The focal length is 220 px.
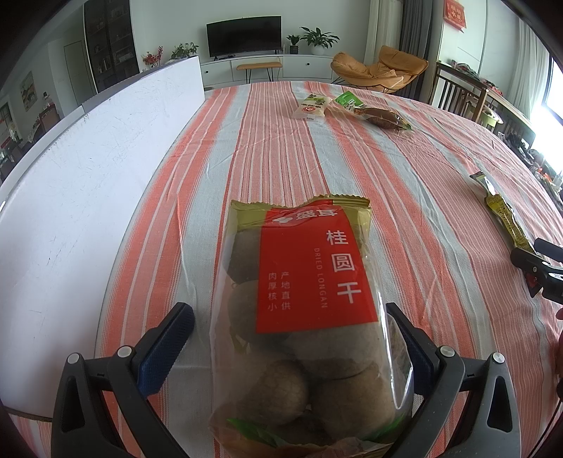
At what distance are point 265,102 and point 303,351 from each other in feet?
1.19

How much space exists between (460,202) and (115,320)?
0.32 m

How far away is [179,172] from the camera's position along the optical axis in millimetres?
195

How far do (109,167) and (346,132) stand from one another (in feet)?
0.85

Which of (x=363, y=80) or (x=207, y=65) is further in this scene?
(x=207, y=65)

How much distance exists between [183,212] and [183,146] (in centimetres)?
12.0

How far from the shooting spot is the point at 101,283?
0.380 ft

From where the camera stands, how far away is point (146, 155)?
0.590 ft

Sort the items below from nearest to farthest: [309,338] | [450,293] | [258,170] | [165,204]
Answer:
1. [309,338]
2. [450,293]
3. [165,204]
4. [258,170]

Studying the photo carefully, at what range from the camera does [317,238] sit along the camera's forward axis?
0.09 metres

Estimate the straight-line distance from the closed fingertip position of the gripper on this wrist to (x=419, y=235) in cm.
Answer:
11.3

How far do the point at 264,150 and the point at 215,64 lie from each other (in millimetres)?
2644

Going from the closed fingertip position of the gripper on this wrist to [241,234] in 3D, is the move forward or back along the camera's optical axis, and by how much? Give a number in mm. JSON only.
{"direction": "back", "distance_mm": 34}

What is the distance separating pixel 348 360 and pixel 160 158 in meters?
0.26

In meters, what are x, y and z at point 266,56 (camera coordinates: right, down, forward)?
(-0.203, -2.092, 1.789)

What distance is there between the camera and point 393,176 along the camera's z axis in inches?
7.41

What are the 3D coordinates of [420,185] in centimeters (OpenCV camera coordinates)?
(13.6, -5.6, 18.2)

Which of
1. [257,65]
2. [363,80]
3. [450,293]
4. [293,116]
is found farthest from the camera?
[257,65]

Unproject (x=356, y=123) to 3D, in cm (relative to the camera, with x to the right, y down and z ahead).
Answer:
(10.1, -16.4, 25.9)

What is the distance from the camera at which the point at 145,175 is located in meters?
0.18

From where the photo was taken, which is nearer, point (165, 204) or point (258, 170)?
point (165, 204)

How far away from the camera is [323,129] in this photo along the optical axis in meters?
0.24

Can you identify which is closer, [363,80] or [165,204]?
[165,204]

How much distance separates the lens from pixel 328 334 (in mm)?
63

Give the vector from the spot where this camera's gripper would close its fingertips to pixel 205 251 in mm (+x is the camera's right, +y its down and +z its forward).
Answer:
(-53, -28, 9)

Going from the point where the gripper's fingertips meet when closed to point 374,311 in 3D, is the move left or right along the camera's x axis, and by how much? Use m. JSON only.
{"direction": "right", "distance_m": 0.030}

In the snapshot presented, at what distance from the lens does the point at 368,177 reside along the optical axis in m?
0.18
